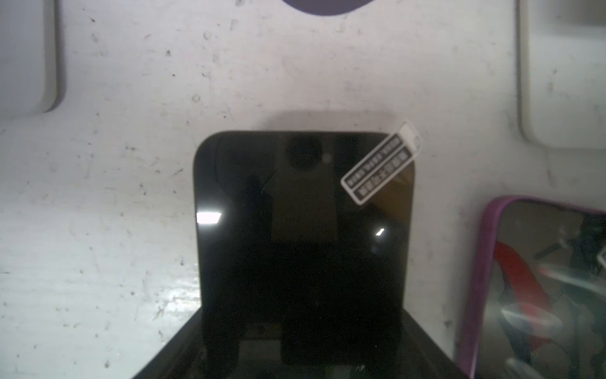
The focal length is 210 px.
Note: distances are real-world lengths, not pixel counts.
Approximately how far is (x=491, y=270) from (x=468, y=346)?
0.109 ft

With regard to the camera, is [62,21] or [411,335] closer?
[411,335]

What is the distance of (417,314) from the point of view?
0.098 metres

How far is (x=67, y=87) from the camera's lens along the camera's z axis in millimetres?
99

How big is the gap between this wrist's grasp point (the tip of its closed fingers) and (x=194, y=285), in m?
0.049

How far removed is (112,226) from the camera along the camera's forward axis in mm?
99

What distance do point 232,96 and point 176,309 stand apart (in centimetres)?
9.6

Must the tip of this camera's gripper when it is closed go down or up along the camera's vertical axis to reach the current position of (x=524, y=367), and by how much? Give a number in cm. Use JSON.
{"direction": "down", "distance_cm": 2.2}

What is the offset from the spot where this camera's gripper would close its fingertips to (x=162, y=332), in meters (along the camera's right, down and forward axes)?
(-0.063, 0.012, 0.003)

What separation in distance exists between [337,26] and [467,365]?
155mm

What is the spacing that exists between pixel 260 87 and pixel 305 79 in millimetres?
22

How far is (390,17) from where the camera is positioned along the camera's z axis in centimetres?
10.2

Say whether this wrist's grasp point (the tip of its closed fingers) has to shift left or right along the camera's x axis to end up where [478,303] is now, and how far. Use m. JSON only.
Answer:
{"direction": "right", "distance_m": 0.077}

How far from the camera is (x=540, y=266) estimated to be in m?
0.091

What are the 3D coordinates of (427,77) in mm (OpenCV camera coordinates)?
(60, -48, 101)

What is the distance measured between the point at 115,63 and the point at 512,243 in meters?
0.195

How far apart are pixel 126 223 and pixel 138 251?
0.014 metres

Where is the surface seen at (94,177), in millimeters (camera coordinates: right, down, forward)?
(-96, -4, 99)

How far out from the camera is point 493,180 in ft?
0.328

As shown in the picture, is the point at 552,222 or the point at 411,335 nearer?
the point at 411,335

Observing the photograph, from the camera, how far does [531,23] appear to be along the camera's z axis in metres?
0.100

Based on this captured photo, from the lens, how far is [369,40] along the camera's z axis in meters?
0.101

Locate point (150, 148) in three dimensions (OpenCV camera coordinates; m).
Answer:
(-0.071, -0.016, 0.099)

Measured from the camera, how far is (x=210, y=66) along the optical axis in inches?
3.95

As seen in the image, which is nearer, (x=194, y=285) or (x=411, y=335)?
(x=411, y=335)
